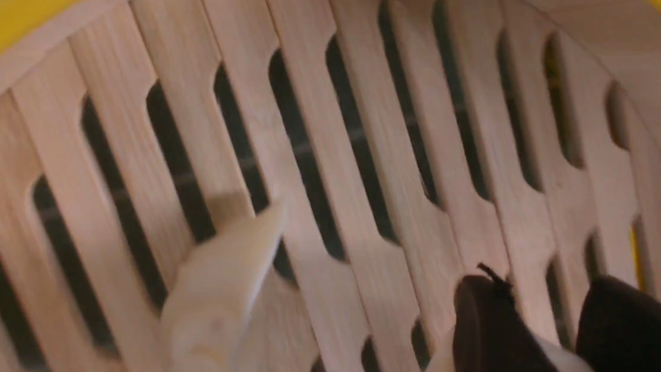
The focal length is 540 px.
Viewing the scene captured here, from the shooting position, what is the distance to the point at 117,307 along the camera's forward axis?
4.66 inches

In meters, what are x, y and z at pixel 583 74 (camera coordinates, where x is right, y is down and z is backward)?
(0.065, -0.028, -0.138)

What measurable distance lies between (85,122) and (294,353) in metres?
0.071

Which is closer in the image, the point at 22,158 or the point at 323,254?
the point at 22,158

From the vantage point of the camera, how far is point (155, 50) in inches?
4.51

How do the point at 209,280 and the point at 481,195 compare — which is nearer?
the point at 209,280

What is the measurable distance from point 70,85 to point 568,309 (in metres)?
0.137

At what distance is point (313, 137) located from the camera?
0.126 m

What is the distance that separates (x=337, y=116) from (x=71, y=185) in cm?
6.0

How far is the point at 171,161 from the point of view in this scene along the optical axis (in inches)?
4.65

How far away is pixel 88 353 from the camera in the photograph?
11.8cm

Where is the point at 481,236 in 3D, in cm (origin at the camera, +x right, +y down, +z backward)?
(4.0, 1.3, -14.1)

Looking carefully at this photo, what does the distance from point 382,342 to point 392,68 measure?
6.9cm

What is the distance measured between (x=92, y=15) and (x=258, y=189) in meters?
0.050

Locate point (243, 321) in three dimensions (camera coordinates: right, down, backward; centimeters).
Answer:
(-1.7, 2.7, -10.7)

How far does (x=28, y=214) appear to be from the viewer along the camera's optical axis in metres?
0.112

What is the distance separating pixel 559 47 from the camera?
0.443ft

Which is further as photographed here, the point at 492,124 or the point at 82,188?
the point at 492,124

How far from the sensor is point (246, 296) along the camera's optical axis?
0.107m

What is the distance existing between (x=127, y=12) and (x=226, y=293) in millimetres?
62

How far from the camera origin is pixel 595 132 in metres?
0.142
